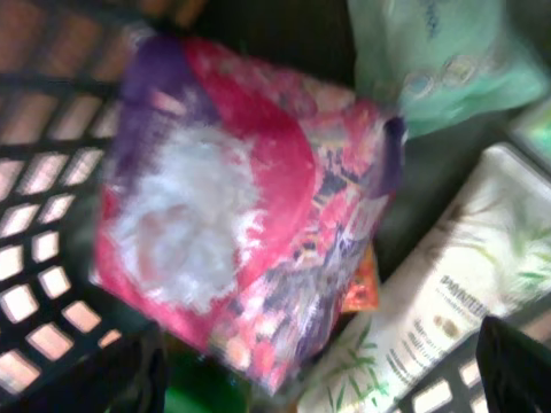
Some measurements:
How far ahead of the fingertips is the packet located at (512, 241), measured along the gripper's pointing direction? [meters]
0.081 meters
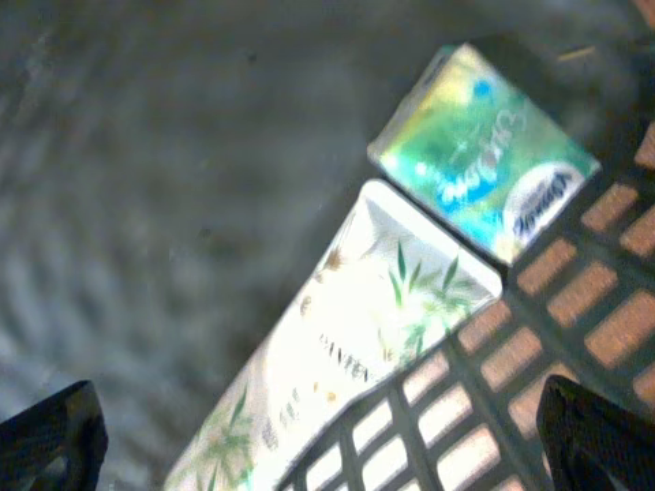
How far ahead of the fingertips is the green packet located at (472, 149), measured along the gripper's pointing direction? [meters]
0.092 meters
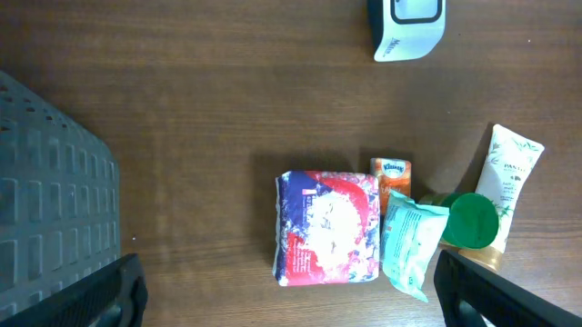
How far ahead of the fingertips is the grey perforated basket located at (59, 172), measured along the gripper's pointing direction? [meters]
0.145 meters
